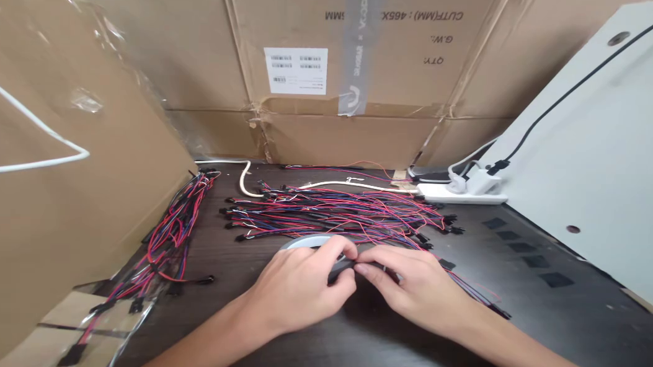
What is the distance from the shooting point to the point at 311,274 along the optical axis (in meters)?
0.163

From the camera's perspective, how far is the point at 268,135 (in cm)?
44.0

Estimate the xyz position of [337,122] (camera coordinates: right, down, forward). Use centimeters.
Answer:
(2.2, -16.4, 39.8)

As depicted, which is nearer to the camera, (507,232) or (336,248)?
(336,248)

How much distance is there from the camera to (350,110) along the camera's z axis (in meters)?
0.371

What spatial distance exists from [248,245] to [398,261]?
8.90 inches

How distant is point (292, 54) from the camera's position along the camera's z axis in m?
0.315

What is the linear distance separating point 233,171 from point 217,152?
8.6cm

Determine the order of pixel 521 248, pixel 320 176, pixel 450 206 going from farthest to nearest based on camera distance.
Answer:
pixel 320 176, pixel 450 206, pixel 521 248

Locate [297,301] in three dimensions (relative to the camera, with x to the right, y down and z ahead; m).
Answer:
(-0.024, 0.128, 0.155)

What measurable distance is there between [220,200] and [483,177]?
505 mm

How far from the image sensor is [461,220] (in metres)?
0.362

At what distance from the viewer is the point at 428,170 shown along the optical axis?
1.646 ft

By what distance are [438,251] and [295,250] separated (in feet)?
0.783

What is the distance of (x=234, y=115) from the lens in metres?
0.399

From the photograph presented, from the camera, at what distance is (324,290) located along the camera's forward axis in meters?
0.165

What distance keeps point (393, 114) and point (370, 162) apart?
15.6 centimetres

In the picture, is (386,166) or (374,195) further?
(386,166)

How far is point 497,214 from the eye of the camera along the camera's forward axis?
383mm

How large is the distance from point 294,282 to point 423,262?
116 millimetres

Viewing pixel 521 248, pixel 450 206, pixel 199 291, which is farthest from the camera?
pixel 450 206

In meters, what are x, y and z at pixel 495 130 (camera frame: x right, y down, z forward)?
(0.344, -0.142, 0.416)

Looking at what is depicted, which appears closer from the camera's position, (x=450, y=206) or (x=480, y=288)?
(x=480, y=288)
